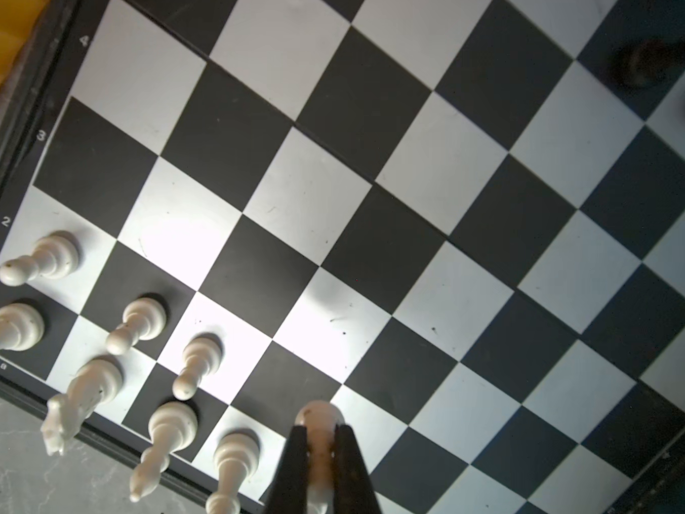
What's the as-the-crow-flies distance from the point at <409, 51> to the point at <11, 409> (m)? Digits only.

0.241

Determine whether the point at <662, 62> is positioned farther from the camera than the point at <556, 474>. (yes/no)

no

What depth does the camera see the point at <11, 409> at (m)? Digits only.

0.164

